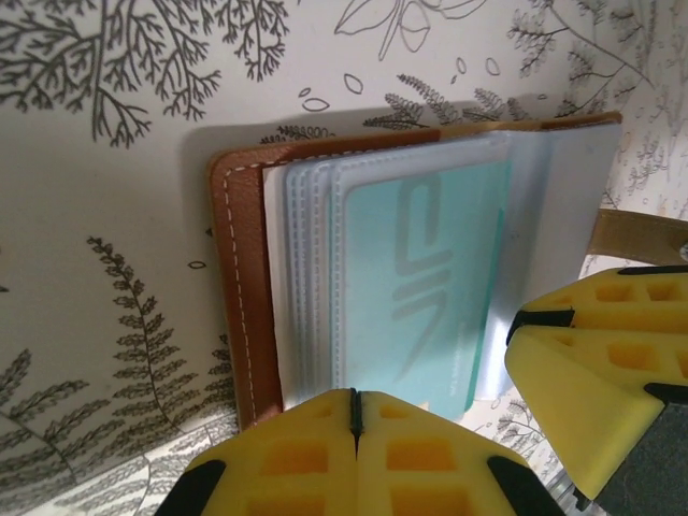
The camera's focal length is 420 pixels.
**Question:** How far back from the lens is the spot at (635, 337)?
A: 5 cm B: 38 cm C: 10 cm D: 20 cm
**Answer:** C

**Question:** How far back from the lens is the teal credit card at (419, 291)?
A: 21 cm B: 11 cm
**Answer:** B

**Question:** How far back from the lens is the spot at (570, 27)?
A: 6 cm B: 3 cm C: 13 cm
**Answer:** C

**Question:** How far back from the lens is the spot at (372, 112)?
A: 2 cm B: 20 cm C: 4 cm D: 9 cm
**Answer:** D

